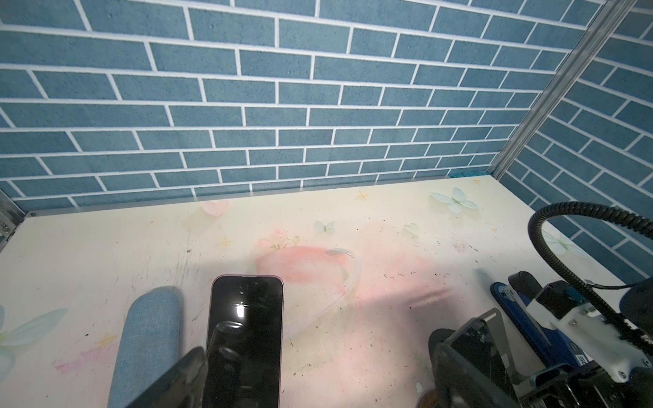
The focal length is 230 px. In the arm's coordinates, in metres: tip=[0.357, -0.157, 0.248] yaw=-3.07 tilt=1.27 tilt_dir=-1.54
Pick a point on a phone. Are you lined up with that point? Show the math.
Phone: pixel (246, 309)
Going straight down, the gripper lands: below the picture
Gap right in the picture ≈ -0.053 m
Gap up in the picture ≈ 0.076 m
Picture right, in the arm's axes = (cos(yaw), sin(yaw)) = (cos(-3.07), sin(-3.07)) = (-0.997, -0.072)
Picture up, in the arm's axes = (-sin(yaw), cos(yaw)) = (0.072, -0.997)
Move = gap right * picture right + gap up * picture up = -0.053 * (-0.997, -0.072) + 0.076 * (0.072, -0.997) = (0.058, -0.072) m
New position = tip + move = (0.357, -0.157) + (0.058, -0.072) = (0.415, -0.229) m
Distance to move = sqrt(0.058^2 + (-0.072)^2) = 0.092 m
Lined up (within 0.02 m)? 0.092 >= 0.02, so no
